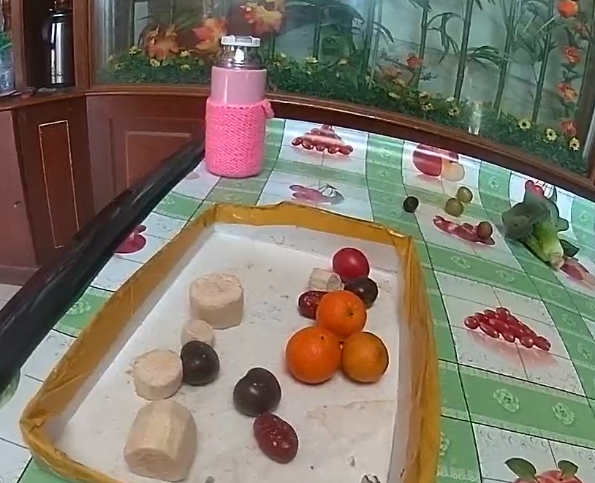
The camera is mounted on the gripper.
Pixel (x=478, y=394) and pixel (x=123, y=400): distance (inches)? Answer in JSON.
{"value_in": 9.5}
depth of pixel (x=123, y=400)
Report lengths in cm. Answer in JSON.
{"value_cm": 22.9}
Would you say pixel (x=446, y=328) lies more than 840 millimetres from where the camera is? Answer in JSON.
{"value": false}
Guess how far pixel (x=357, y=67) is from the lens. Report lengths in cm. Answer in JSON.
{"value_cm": 138.7}
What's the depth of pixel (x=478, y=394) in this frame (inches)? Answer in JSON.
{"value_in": 11.5}
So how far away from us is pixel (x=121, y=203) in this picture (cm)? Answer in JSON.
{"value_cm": 46.5}
